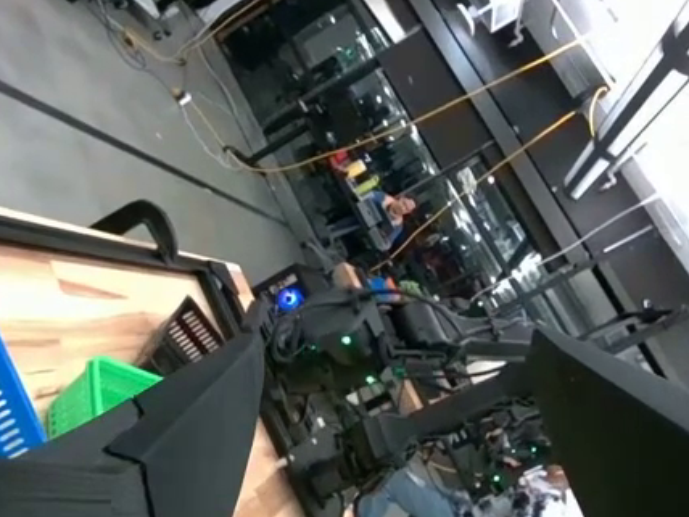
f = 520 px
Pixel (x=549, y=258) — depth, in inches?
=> 165.4 in
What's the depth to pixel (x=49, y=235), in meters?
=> 0.525 m
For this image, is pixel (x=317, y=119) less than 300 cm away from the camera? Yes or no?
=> no
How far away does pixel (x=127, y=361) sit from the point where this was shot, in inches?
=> 21.7 in
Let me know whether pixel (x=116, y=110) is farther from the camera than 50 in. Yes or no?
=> yes
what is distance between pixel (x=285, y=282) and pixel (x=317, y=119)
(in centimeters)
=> 194.1 cm
